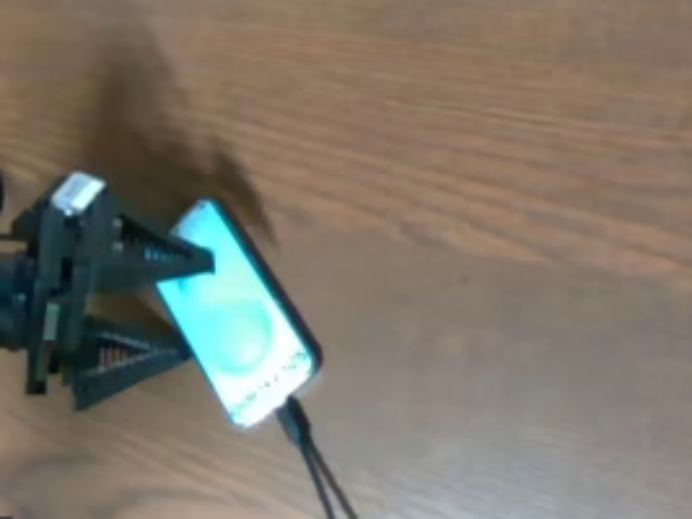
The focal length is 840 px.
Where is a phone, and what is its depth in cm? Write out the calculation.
Location: (234, 312)
Endpoints: (187, 338), (276, 280)
Span in pixels = sqrt((276 - 187)^2 + (338 - 280)^2) = 106 px
Physical span ≈ 6.8 cm
Depth = focal length * physical span / span in pixels = 840 * 6.8 / 106 = 53.9 cm
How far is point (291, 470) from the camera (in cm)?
52.0
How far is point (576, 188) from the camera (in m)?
0.497
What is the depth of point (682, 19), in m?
0.497
